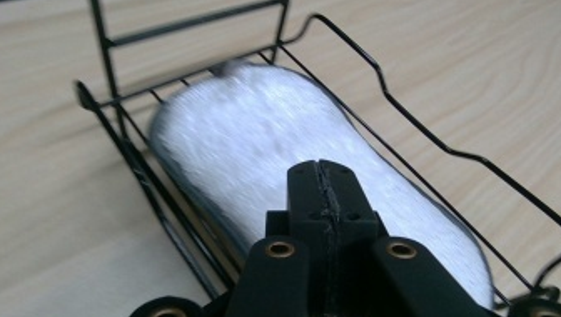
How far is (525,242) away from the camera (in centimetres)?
22.4

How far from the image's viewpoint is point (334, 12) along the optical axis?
33.0cm

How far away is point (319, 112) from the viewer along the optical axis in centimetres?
18.2

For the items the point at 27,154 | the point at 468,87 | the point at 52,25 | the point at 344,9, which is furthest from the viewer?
the point at 344,9

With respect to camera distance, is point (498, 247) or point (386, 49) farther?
point (386, 49)

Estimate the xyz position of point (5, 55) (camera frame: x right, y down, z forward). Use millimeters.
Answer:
(-165, -62, 220)

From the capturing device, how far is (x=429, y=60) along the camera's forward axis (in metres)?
0.319

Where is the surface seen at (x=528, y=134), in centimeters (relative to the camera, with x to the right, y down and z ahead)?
(20.1, -2.0, 29.0)

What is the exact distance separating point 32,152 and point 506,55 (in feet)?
1.313

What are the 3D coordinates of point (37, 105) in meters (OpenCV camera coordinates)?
(-0.136, -0.029, 0.205)

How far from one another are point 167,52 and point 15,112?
9.8 centimetres

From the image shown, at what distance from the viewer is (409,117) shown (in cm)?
26.0

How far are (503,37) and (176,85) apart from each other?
0.337 meters

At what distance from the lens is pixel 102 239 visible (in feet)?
0.558

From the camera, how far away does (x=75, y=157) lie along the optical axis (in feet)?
0.628

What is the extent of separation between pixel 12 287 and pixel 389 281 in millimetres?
162

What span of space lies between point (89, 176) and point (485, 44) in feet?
1.202

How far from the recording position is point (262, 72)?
18.4 cm

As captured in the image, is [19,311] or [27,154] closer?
[19,311]

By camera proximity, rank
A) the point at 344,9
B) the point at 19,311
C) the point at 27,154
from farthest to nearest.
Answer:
the point at 344,9 → the point at 27,154 → the point at 19,311

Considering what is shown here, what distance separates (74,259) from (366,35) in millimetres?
276

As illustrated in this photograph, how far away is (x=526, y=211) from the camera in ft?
0.789

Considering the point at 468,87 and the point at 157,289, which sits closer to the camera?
the point at 157,289
